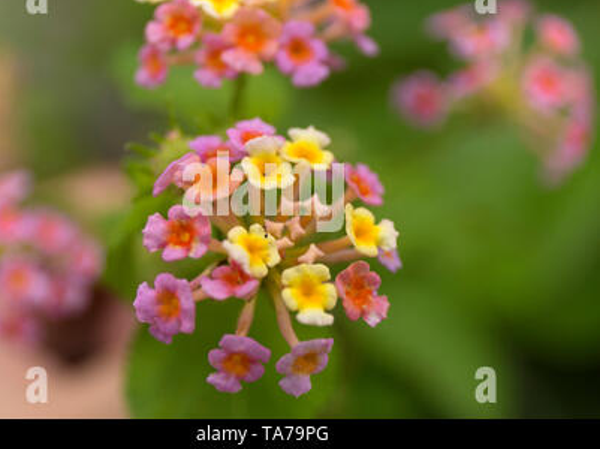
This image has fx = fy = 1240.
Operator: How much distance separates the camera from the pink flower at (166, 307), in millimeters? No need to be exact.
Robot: 154
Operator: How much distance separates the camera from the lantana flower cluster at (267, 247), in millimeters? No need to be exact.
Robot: 154
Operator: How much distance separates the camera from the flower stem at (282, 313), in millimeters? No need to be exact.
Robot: 159
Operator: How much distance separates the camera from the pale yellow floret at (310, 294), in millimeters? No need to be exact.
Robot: 154
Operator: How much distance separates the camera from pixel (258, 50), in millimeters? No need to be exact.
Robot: 174
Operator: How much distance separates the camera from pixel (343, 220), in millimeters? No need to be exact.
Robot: 161
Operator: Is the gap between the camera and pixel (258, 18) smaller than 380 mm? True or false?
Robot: true
